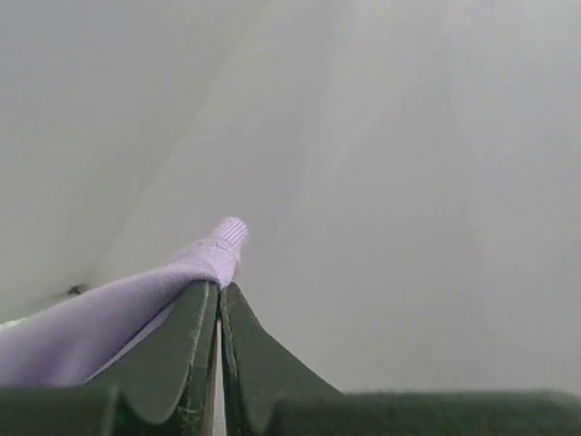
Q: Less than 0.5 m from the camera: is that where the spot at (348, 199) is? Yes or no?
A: No
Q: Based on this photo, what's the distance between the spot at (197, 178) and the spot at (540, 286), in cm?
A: Approximately 52.5 cm
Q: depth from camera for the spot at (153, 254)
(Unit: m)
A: Approximately 0.988 m
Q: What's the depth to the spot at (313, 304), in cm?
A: Approximately 87.4 cm
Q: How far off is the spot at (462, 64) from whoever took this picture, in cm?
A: Approximately 76.6 cm
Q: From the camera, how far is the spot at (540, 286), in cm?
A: Approximately 74.9 cm
